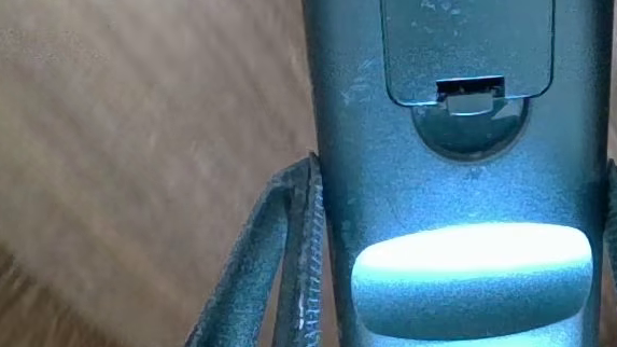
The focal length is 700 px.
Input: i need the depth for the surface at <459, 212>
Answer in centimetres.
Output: The surface at <459, 212> lies at roughly 10.6 cm from the camera.
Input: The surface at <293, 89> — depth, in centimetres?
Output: Measured from the camera, the surface at <293, 89> is 18.6 cm away.
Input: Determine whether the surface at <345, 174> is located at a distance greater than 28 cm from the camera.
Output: no
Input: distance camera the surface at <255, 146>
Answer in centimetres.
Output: The camera is separated from the surface at <255, 146> by 19.3 cm.
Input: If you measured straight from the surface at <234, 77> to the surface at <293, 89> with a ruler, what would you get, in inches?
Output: In the real scene, the surface at <234, 77> and the surface at <293, 89> are separated by 0.6 in, point to point.
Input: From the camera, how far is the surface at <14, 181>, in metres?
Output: Along the camera's viewing axis, the surface at <14, 181> is 0.196 m out.
